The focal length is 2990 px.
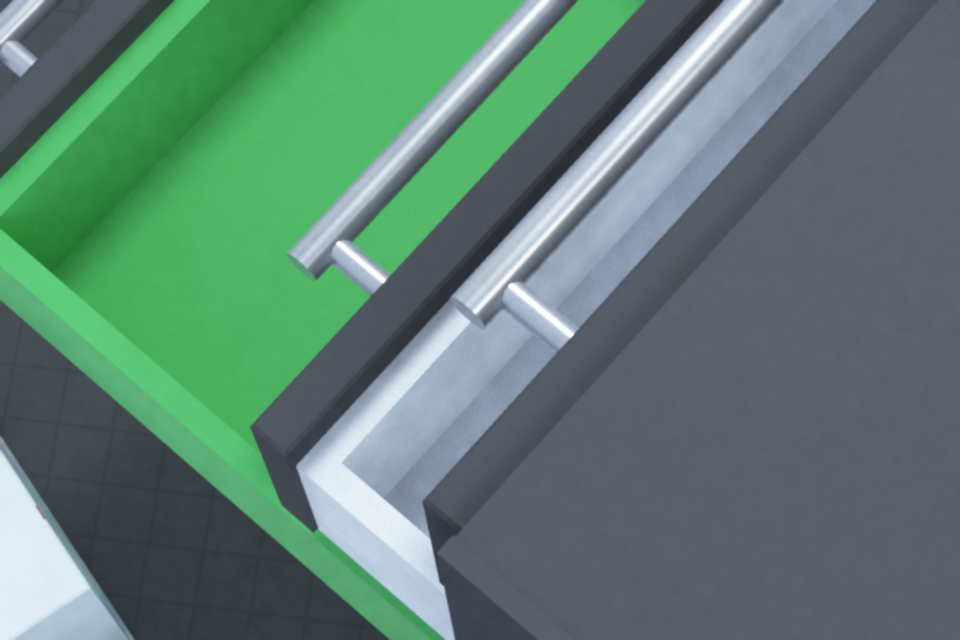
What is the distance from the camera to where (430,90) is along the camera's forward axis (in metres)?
0.948

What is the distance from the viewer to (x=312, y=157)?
3.093 feet

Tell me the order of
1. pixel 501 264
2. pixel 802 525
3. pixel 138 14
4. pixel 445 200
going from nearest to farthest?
1. pixel 802 525
2. pixel 501 264
3. pixel 138 14
4. pixel 445 200

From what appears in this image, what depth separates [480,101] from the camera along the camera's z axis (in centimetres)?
80.4

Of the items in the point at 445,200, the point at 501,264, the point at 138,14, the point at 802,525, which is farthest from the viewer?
the point at 445,200

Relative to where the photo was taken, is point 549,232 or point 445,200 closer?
point 549,232

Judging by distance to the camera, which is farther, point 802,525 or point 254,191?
point 254,191

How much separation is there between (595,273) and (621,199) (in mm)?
34

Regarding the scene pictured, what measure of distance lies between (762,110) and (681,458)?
0.770ft

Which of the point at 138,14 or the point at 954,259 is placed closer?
the point at 954,259

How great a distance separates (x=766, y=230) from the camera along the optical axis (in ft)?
2.118

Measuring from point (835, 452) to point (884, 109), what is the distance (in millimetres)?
78

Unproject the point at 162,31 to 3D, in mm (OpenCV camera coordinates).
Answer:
(-94, -85, 886)

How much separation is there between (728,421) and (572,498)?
0.037m

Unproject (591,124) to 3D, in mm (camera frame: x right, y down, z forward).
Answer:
(28, -50, 760)

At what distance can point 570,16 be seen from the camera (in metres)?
0.954

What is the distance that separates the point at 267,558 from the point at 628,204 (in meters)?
0.330

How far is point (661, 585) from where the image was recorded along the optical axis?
623 millimetres

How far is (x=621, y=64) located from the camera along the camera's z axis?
0.764m

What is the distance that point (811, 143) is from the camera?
651 mm

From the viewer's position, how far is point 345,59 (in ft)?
3.124

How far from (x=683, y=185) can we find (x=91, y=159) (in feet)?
0.601

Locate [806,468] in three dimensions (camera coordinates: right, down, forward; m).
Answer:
(0.069, 0.031, 0.629)
